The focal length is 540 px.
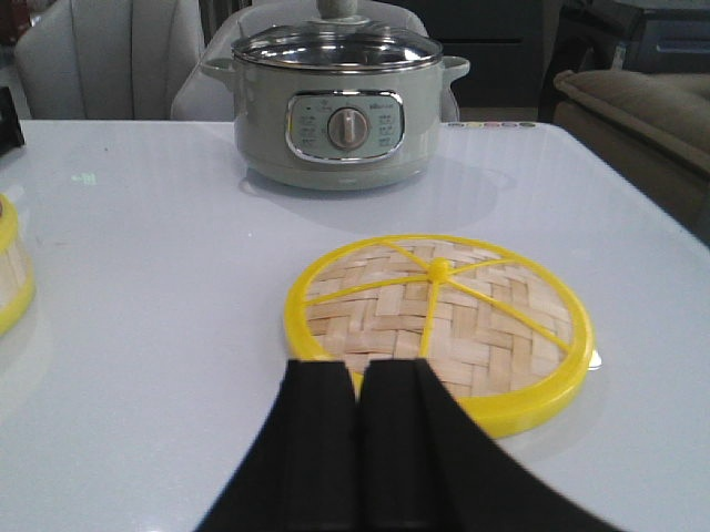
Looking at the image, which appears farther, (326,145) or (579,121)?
(579,121)

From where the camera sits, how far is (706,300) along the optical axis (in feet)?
1.494

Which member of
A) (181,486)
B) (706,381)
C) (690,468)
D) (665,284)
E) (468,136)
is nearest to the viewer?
(181,486)

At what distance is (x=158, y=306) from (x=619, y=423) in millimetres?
332

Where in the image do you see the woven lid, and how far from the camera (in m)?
(438, 321), 0.358 m

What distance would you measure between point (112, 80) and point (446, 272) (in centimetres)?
132.0

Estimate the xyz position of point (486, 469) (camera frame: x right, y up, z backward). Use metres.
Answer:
(0.019, -0.030, -0.076)

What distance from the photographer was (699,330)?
0.420 m

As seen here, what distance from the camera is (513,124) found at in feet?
2.870

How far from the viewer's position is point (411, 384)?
103 mm

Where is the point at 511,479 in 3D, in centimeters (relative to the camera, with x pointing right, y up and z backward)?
(2.2, -3.0, -7.4)

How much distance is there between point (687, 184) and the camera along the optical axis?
3.739 feet

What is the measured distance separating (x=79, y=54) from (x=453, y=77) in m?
1.144

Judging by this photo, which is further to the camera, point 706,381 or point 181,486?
point 706,381

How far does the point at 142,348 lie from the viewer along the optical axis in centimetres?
38.2

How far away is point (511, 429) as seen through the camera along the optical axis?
31.8cm

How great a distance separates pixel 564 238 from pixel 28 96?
137.6 centimetres

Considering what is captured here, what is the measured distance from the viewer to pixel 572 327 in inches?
14.93
